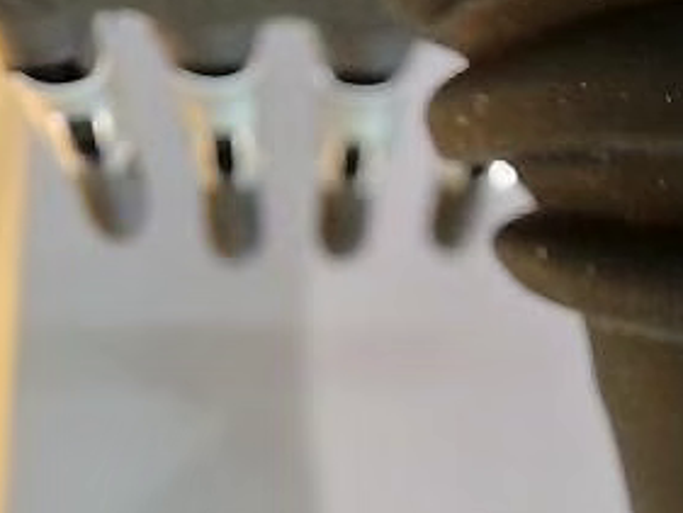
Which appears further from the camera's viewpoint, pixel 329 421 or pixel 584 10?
pixel 329 421

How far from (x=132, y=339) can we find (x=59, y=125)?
365 mm

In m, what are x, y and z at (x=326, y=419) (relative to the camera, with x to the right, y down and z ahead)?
(-0.009, 0.109, 0.483)

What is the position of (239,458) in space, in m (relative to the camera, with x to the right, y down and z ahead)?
(-0.066, 0.132, 0.463)

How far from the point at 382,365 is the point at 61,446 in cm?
22.0

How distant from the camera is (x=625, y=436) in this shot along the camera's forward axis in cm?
8.2

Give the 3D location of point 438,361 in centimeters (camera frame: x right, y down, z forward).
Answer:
(6.6, 7.3, 50.8)

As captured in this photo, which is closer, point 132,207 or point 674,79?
point 674,79

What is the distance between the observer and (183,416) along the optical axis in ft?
1.524

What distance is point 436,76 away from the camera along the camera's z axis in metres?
0.096

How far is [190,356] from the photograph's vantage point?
0.478 meters

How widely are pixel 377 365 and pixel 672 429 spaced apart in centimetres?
43.3

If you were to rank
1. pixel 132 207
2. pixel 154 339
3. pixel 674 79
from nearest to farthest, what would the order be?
pixel 674 79 → pixel 132 207 → pixel 154 339

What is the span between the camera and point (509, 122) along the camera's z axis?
69mm

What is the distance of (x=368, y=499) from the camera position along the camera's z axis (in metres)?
0.470

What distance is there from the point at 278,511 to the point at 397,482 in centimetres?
8.2

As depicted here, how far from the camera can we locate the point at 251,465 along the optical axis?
1.520 feet

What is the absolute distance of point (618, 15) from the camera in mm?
63

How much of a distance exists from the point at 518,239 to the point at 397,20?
0.092 feet

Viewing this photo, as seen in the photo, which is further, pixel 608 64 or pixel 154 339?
pixel 154 339

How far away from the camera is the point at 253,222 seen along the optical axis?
151 millimetres

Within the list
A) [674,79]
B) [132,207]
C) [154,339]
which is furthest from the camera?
[154,339]

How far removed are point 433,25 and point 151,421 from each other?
16.71 inches
